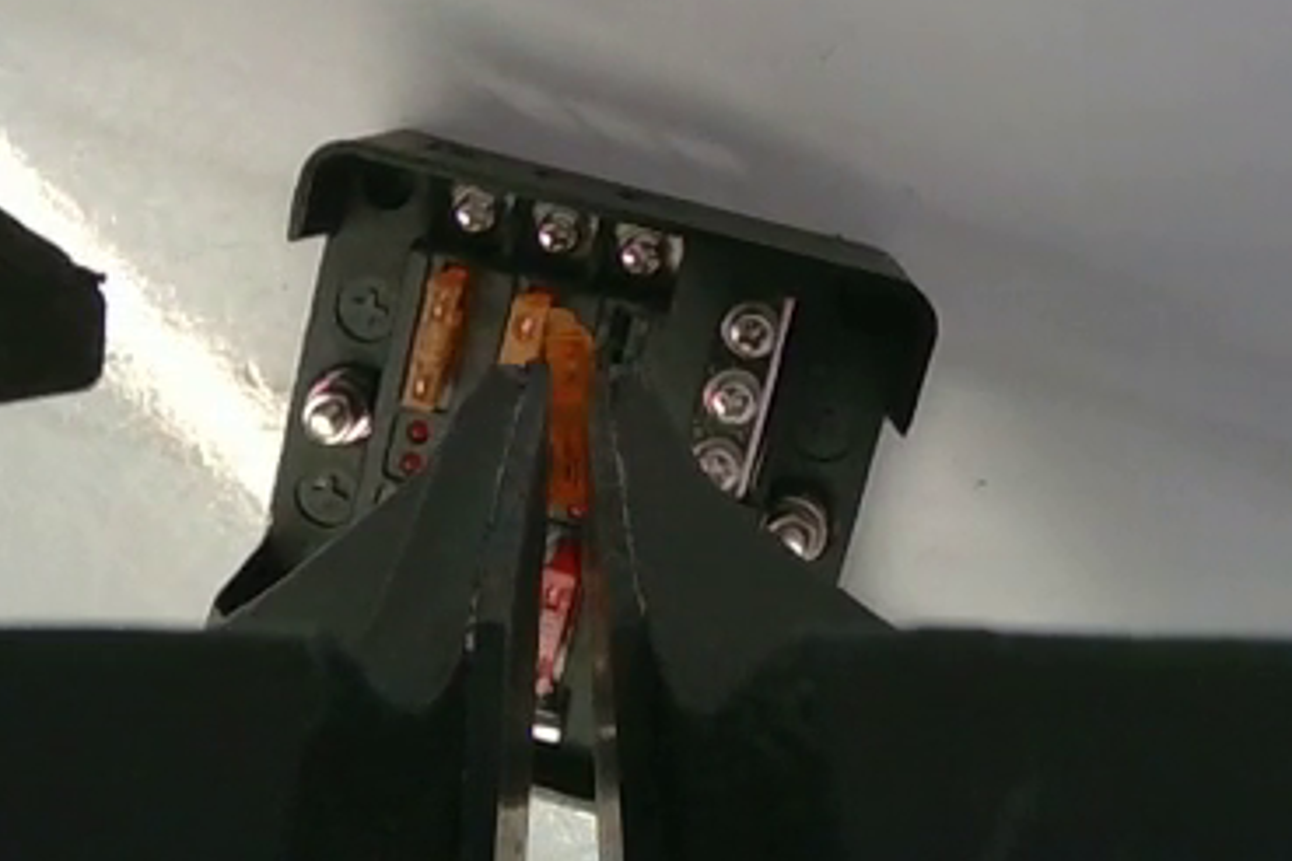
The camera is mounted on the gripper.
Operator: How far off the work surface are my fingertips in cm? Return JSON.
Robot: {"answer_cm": 7.1}
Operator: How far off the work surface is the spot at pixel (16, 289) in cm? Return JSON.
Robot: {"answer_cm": 10.6}
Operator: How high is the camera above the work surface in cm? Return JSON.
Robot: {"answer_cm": 21.5}
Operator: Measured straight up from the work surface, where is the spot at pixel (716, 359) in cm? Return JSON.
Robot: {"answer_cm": 2.7}
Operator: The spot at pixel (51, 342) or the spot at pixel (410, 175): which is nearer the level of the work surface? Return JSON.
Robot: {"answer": "spot at pixel (410, 175)"}
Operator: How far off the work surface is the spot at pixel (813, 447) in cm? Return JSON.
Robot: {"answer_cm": 1.9}
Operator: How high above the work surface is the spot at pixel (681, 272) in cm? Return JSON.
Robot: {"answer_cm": 2.8}
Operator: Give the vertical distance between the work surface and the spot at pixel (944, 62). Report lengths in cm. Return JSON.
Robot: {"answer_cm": 0.0}
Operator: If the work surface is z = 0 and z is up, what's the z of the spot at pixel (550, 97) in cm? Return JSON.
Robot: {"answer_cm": 0.0}
